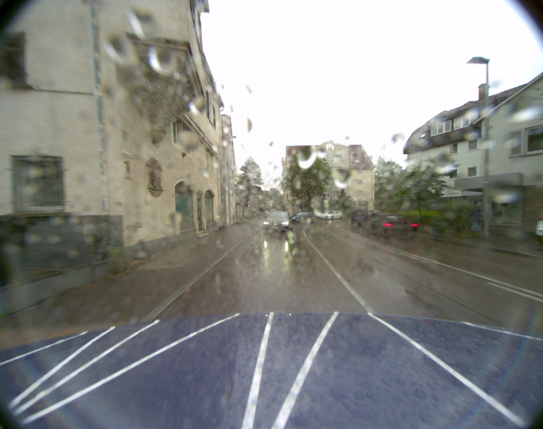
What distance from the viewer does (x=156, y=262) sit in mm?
5935

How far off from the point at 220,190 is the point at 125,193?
9325 mm

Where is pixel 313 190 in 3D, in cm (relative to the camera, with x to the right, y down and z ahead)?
(830, -536, 3915)

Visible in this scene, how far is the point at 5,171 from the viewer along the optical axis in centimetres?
412

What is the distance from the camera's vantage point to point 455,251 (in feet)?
30.3

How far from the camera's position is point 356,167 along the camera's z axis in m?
44.9

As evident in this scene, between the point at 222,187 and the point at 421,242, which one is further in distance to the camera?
the point at 222,187

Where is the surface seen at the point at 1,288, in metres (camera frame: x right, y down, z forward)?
(-4.08, 1.09, 2.88)

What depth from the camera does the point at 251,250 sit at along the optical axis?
8261mm

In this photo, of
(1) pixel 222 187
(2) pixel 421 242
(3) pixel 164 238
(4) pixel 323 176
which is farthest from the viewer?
(4) pixel 323 176

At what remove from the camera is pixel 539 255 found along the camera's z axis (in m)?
6.11

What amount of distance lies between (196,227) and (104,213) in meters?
5.22

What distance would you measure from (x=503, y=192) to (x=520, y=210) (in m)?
4.53

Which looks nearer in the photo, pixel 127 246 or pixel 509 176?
pixel 127 246

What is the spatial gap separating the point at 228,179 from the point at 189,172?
31.3 feet

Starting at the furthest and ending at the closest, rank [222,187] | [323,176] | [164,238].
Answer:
[323,176] → [222,187] → [164,238]

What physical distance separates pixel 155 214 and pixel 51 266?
8.20 feet

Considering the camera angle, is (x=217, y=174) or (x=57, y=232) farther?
(x=217, y=174)

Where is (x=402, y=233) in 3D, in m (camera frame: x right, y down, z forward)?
(6.19, 0.80, 9.07)

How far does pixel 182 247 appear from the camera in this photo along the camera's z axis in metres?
7.92

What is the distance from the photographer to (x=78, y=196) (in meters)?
4.40

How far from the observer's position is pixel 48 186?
429cm

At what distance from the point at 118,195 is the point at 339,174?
43.6 meters
